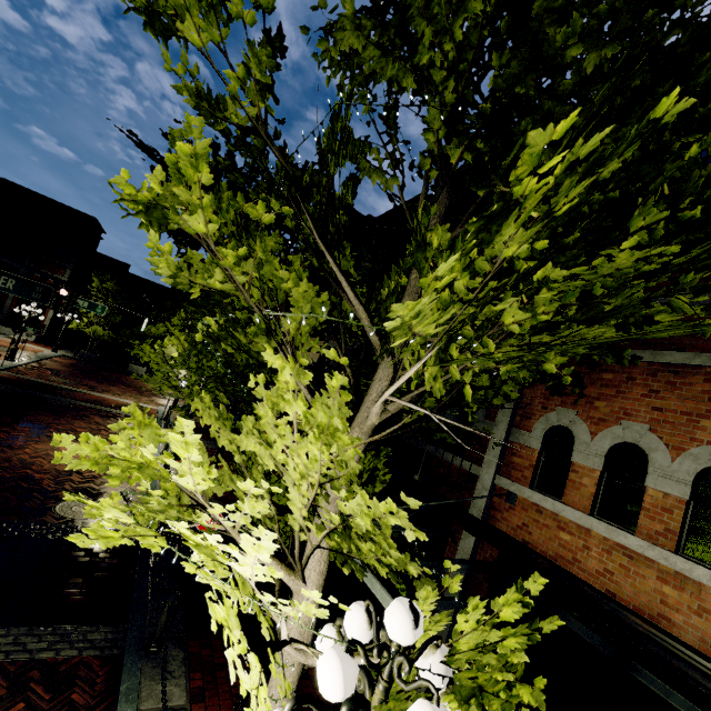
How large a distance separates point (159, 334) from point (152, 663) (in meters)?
32.3

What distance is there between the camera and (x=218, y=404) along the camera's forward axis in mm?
9492

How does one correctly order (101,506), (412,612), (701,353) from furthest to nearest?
(701,353), (101,506), (412,612)

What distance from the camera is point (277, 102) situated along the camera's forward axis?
9.08ft

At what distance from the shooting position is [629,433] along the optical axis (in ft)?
16.4

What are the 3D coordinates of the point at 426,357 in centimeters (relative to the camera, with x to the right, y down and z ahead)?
(43, 1, 215)

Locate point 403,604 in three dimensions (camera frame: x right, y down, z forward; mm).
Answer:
(304, 1568, 2234)

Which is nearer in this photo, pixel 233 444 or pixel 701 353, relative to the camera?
pixel 233 444

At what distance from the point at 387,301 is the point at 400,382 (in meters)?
0.84

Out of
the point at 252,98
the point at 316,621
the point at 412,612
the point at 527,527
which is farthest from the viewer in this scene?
the point at 527,527

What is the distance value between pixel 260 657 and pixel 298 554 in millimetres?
1380

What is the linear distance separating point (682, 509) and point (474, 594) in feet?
11.5

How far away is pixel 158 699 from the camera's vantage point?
4.89 meters

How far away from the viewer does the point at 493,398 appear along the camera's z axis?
13.5 ft

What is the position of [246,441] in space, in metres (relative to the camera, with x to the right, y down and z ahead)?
(-1.03, 0.81, 3.34)

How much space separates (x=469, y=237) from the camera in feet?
3.45

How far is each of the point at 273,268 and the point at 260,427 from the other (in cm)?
158

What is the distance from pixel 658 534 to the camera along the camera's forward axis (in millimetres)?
4422

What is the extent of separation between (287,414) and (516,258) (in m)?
15.2

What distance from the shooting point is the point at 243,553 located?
2.84 meters

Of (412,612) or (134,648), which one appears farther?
(134,648)

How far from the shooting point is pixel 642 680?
13.4 ft
